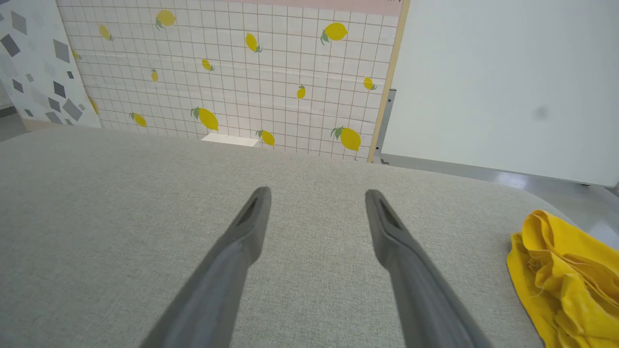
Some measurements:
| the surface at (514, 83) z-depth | 0.90 metres |
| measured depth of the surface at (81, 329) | 0.17 metres |
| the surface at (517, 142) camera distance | 1.00 metres |
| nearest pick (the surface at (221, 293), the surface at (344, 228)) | the surface at (221, 293) |
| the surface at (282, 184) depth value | 0.35 metres |
